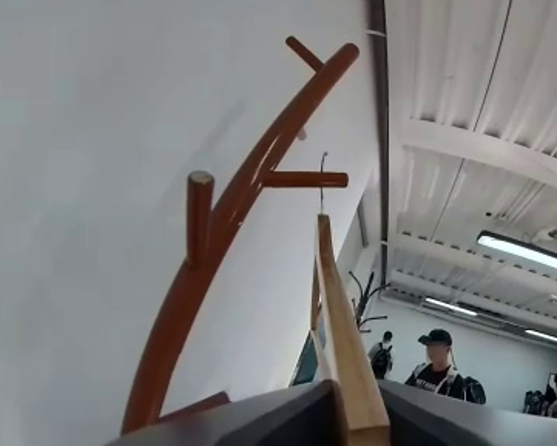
Q: For the rack @ <173, 315> and the surface at <550, 298>, which is farther from the camera?
A: surface at <550, 298>
Q: what is distance of the surface at <159, 111> to the camera
Give it in centimetres. Number only.
A: 40.3
Q: Using depth, how far is the rack @ <173, 315> from the surface at <545, 219> in centimetres? Number only.
A: 265.9
Q: Looking at this photo, what's the depth of the surface at <545, 219> in centimetres? Number only.
A: 124.8
Q: Say the depth of the surface at <241, 195>. Give it in centimetres. Number only.
A: 22.8
Q: Which of these is closer to the viewer: the surface at <141, 187> or the surface at <261, 226>?
A: surface at <141, 187>
Q: Tell me how far into the scene the surface at <358, 130> sits, measured from the camera. Give it in centimetres. Number only.
A: 128.6
